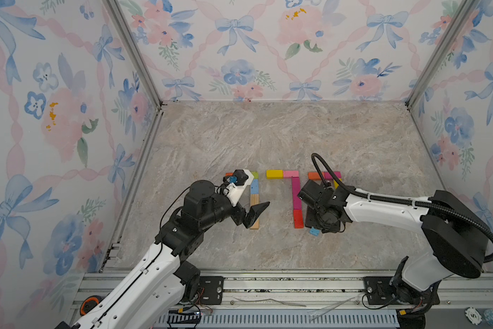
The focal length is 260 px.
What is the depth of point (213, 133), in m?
1.129
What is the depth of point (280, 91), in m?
1.236
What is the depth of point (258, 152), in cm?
106.5
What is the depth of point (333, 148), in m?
1.083
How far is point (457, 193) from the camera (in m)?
0.977
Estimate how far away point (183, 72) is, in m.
1.150
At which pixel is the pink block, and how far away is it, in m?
(287, 174), 0.994 m
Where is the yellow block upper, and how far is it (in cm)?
(270, 174), 99.4 cm
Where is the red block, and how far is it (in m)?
(297, 214), 0.896 m
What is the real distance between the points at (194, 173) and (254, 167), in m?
0.226
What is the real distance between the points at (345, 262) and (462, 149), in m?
0.583
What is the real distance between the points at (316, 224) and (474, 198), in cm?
56.2
